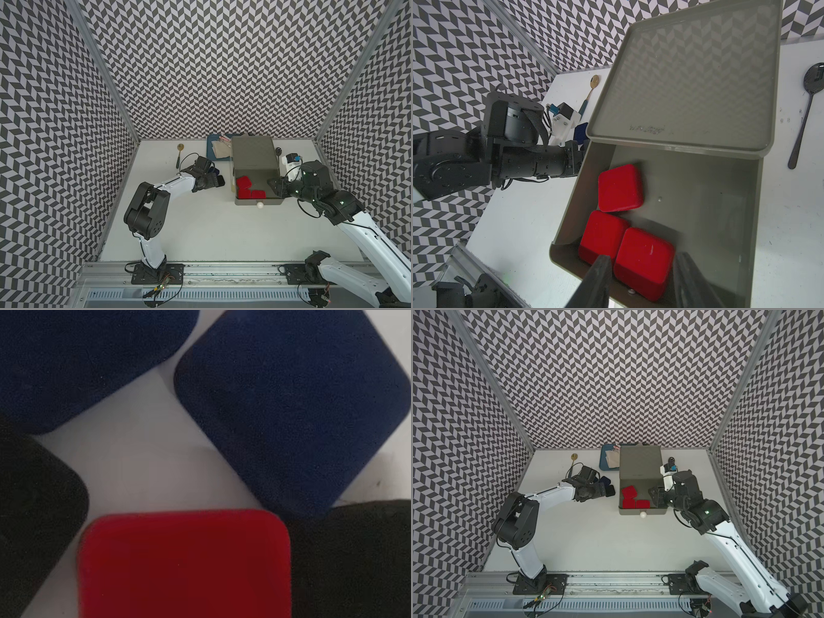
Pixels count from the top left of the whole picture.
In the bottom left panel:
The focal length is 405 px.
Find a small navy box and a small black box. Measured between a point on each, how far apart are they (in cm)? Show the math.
Small navy box: pixel (295, 381), depth: about 12.9 cm
Small black box: pixel (369, 609), depth: about 13.8 cm
Difference across the image: about 7.5 cm
Depth difference = 13.8 - 12.9 = 0.9 cm
Total distance = sqrt(difference across the image^2 + depth difference^2) = sqrt(7.5^2 + 0.9^2) = 7.6 cm
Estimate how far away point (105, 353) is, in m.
0.11
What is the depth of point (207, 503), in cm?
13.8
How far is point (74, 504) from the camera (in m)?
0.11
